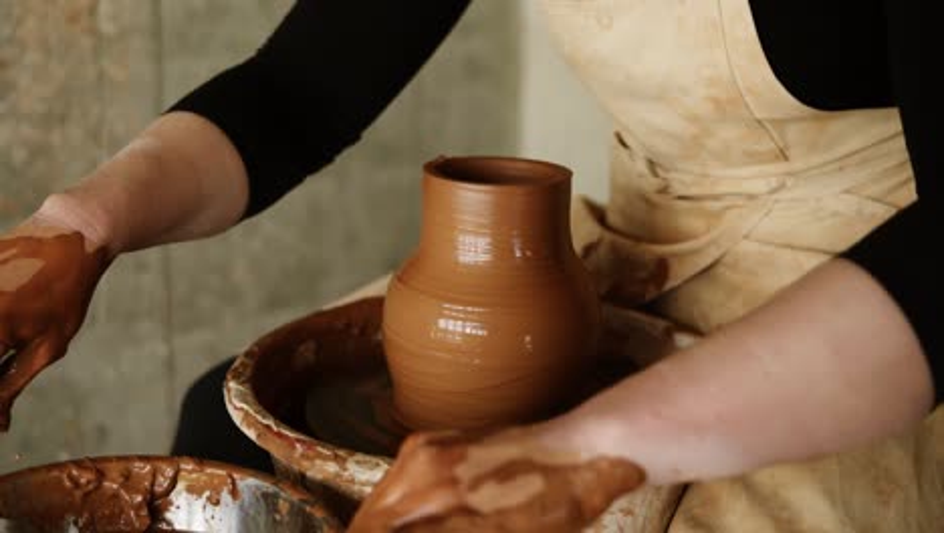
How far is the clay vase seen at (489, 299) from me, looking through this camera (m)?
1.22
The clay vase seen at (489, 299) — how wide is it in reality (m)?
0.15
